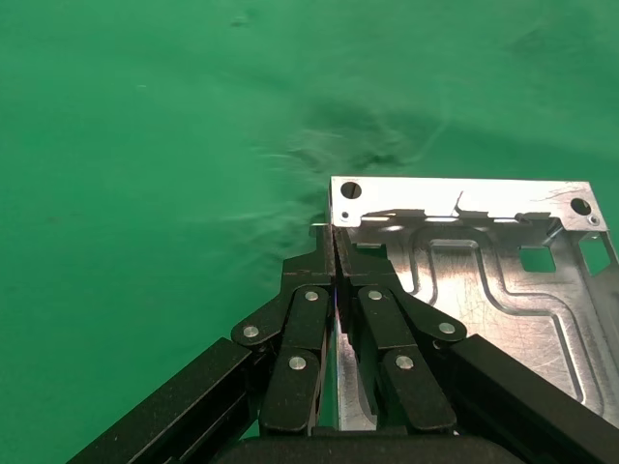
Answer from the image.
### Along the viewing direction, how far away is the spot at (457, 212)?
~15.9 cm

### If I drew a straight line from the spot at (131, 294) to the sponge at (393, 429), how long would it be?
No sponge in view, so I can't say.

